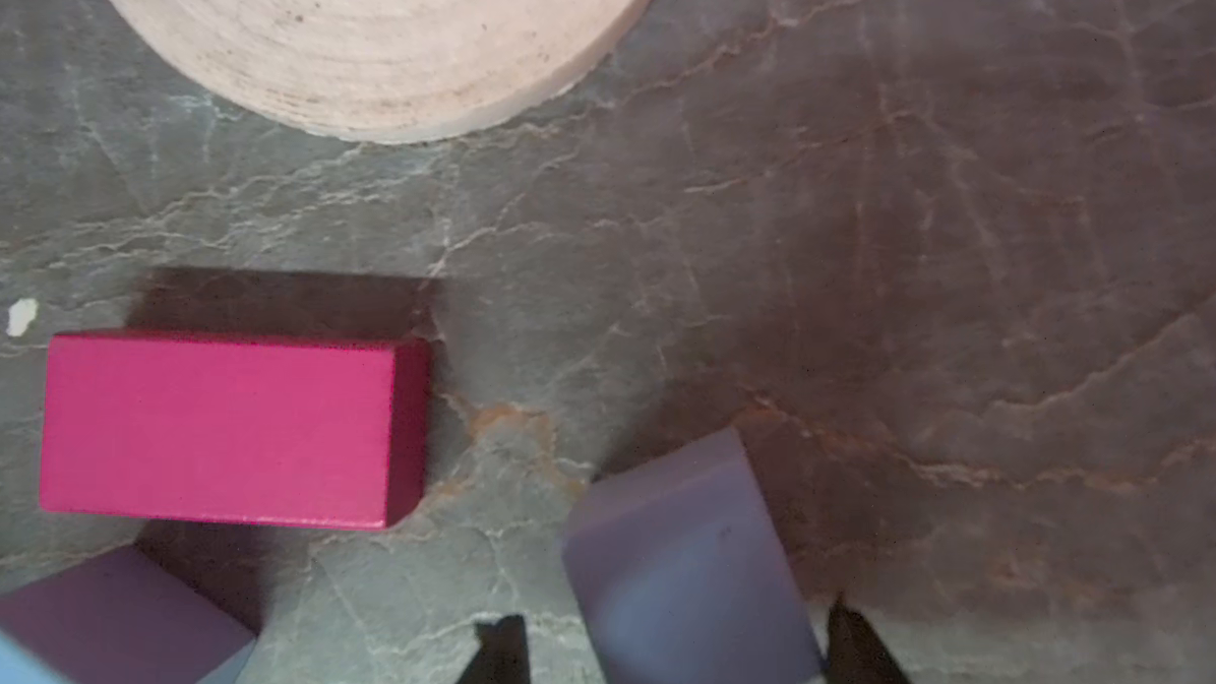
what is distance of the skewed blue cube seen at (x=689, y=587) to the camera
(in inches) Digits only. 3.8
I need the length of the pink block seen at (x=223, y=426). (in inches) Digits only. 2.5
